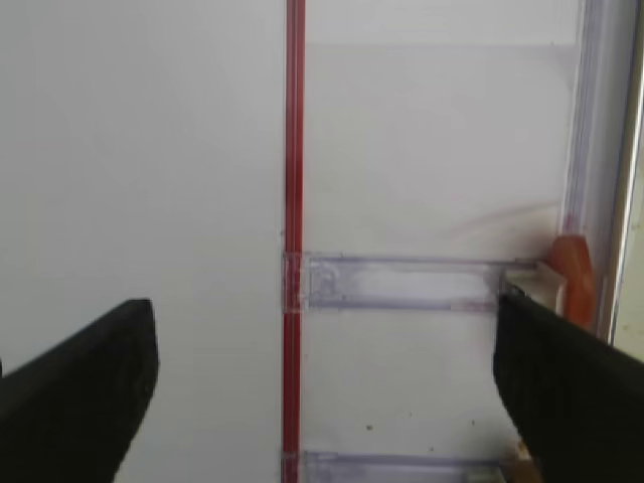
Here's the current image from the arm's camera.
Looking down the gripper's axis, how far ahead of the tips is the red strip at pixel x=289, y=427?
15.2 centimeters
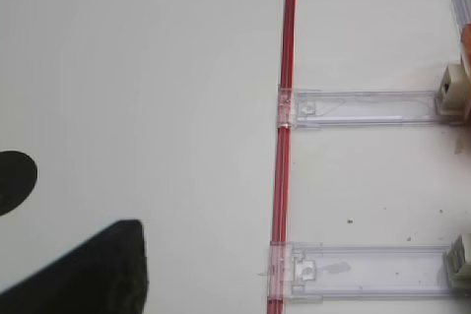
Looking down the gripper's axis, how far ahead of the tips is the red strip at pixel x=282, y=164?
24.1 centimeters
